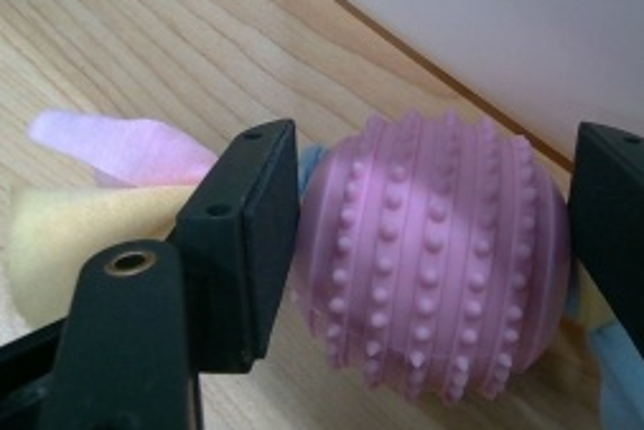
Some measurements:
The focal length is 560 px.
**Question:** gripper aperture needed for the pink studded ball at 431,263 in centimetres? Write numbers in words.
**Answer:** five centimetres

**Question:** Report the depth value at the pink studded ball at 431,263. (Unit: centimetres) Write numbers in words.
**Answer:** nine centimetres

